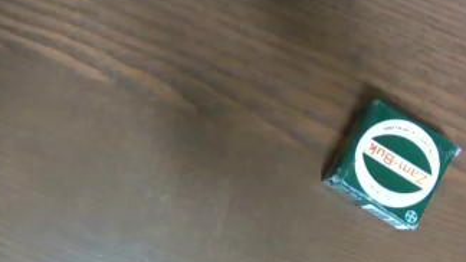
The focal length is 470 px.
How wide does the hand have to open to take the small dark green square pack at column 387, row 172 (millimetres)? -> 63 millimetres
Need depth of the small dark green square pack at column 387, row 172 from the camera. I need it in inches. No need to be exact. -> 12 inches
